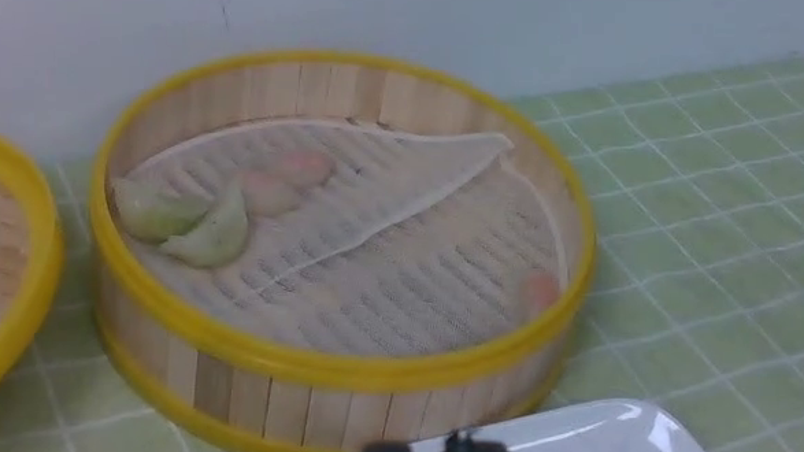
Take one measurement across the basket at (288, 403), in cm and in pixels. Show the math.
Actual size ≈ 24.7 cm
Opposite edges: (97, 271), (595, 239)
Size in pixels = √((595 - 97)² + (271 - 239)²) = 499 px
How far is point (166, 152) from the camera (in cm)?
68.8
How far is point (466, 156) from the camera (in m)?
0.71
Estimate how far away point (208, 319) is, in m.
0.54
